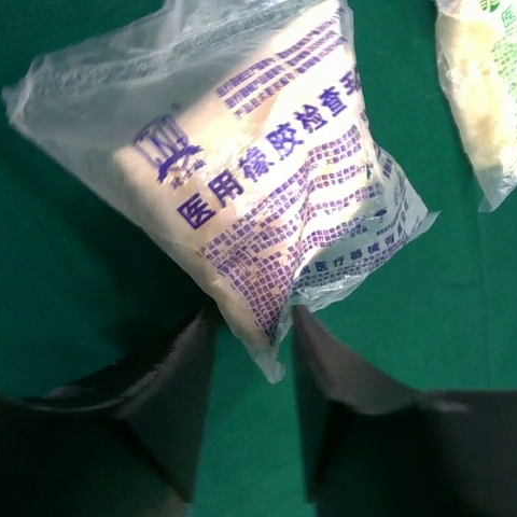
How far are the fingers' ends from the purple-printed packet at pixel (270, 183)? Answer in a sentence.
Distance from the claw tips to the purple-printed packet at pixel (270, 183) is estimated at 2 inches.
